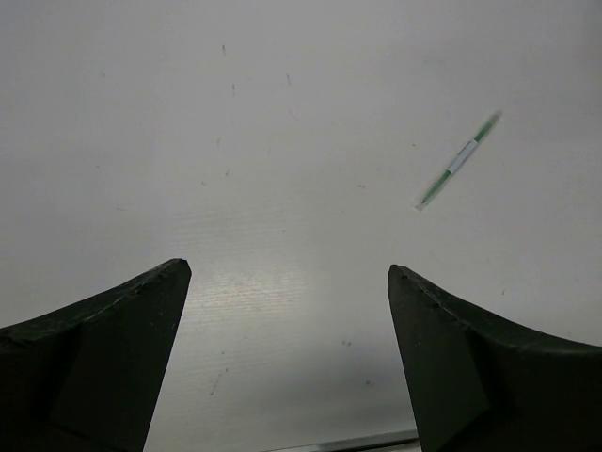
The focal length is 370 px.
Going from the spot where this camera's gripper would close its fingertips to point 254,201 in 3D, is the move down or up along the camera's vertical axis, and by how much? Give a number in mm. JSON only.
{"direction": "up", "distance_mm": 46}

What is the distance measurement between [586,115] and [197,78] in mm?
444

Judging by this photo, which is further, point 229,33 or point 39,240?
point 229,33

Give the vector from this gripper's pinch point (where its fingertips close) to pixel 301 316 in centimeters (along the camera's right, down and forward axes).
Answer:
(0.6, 6.7, 20.7)

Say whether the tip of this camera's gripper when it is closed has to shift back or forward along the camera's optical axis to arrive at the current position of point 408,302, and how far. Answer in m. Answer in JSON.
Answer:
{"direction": "back", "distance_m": 0.029}

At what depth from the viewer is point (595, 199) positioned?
1.275 ft

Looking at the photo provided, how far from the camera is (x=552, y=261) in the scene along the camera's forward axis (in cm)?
37.2

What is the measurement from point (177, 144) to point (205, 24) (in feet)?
0.527

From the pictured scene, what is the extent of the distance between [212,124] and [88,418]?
0.364 m

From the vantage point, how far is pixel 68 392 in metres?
0.075

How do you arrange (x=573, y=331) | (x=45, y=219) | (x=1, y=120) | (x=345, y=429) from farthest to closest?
1. (x=1, y=120)
2. (x=45, y=219)
3. (x=573, y=331)
4. (x=345, y=429)

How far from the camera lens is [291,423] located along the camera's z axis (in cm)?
33.3

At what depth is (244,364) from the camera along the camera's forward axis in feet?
1.132

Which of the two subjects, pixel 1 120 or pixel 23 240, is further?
pixel 1 120

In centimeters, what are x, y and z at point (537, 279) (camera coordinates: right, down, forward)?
(23.7, 5.0, 36.7)

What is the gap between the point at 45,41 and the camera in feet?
1.417

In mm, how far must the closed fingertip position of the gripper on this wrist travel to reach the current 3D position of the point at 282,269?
220

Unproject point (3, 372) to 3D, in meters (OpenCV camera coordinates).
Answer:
(-0.048, 0.023, 0.059)

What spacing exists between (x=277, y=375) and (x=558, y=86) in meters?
0.446

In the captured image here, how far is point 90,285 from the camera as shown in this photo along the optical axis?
0.361 m

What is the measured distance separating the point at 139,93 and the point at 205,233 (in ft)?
0.602

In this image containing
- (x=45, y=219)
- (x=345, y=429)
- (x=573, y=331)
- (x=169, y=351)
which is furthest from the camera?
(x=45, y=219)

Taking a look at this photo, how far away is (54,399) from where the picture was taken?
0.071 m

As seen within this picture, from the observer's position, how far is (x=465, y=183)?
39.2 centimetres

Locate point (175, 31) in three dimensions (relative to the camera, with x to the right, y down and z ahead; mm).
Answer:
(-150, -236, 437)

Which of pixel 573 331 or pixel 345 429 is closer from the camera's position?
pixel 345 429

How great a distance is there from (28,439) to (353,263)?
1.044 feet
